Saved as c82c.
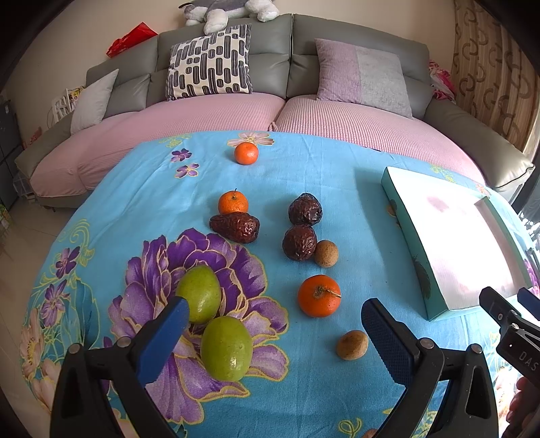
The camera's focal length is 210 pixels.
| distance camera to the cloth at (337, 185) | 276 mm |
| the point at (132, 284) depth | 167 mm |
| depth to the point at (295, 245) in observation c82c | 177 mm |
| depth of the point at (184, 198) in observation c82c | 249 mm |
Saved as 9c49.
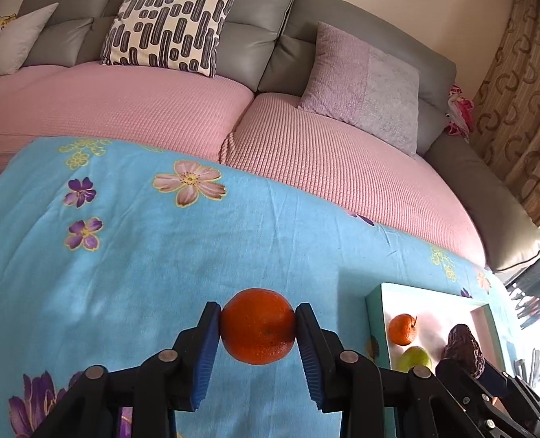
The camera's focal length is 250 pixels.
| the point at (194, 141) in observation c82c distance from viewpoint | 353 mm |
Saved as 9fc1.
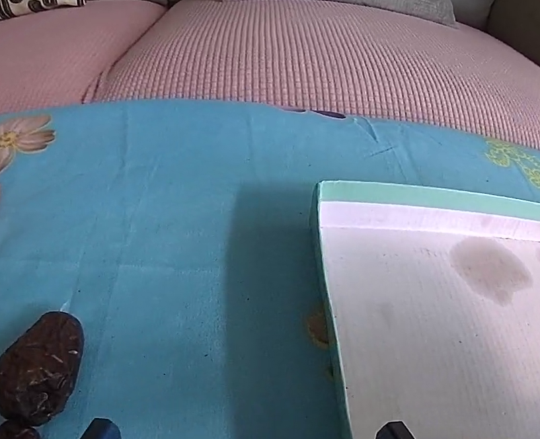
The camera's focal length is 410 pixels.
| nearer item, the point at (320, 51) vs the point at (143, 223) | The point at (143, 223) |
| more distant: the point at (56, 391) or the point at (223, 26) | The point at (223, 26) |
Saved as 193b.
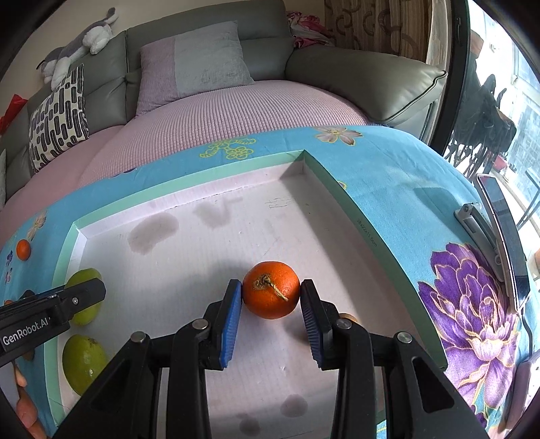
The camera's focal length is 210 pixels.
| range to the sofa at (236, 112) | 357 mm |
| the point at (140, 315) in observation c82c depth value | 148 mm |
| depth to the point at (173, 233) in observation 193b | 175 mm |
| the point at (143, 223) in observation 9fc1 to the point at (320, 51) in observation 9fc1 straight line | 304 mm |
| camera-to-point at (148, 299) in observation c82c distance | 159 mm |
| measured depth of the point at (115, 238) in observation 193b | 177 mm |
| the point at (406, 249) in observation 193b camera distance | 147 mm |
